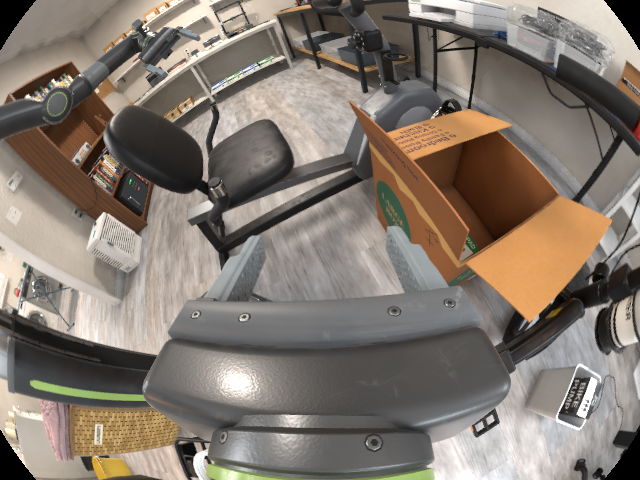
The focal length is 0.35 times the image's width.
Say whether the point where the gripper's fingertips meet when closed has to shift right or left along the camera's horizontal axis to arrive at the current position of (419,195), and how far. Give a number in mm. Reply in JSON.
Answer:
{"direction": "right", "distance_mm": 216}

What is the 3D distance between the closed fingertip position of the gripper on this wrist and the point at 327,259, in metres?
0.85

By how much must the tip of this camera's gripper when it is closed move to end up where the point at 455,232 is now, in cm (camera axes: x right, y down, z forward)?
(23.0, -1.5, 17.4)

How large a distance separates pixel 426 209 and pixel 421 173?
0.461 ft

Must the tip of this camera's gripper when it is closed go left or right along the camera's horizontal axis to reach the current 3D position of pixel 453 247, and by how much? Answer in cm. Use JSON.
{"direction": "right", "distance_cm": 26.7}

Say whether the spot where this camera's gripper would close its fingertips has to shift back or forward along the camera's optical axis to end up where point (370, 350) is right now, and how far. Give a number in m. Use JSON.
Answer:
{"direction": "back", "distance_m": 0.109}

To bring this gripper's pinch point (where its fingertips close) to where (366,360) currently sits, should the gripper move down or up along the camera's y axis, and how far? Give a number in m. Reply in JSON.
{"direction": "down", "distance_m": 0.030}

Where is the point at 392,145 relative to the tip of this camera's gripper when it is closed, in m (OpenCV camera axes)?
(0.145, -0.195, 0.251)

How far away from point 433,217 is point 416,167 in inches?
5.43

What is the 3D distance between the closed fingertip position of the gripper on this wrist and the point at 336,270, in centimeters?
82.6

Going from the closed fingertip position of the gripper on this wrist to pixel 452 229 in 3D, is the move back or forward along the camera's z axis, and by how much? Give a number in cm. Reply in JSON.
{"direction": "forward", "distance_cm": 18.3}

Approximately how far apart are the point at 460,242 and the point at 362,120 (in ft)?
1.27

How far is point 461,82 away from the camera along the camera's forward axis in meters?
1.25

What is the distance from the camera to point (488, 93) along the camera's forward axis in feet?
3.53

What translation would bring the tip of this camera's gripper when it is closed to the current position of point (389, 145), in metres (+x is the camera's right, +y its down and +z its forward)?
(0.146, -0.205, 0.274)

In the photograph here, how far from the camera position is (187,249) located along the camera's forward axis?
1.30 m

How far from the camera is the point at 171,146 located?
1.890 feet

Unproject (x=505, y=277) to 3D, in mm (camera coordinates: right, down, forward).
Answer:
(352, 71, 319)

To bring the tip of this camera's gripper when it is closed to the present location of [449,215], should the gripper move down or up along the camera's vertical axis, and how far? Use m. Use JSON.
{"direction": "up", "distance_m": 0.042}

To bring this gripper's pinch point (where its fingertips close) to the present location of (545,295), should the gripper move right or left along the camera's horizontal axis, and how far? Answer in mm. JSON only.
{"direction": "right", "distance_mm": 385}
